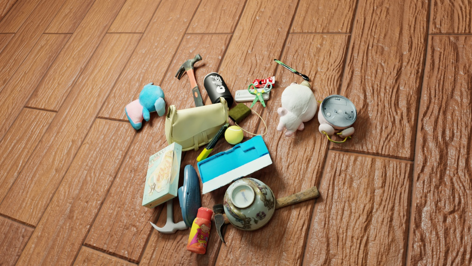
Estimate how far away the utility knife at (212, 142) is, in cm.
118.7
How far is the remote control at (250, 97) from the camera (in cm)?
127.3
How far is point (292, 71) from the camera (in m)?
1.278
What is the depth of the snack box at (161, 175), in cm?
114.8
